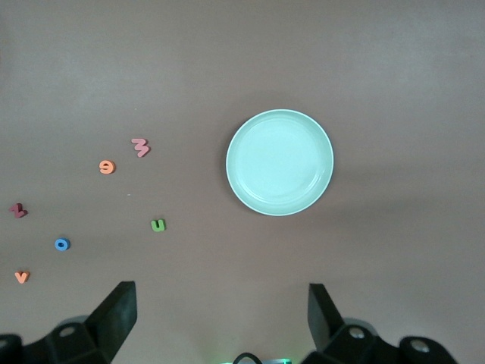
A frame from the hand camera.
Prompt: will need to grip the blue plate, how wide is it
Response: 20 centimeters

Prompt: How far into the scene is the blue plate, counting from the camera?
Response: 56 centimeters

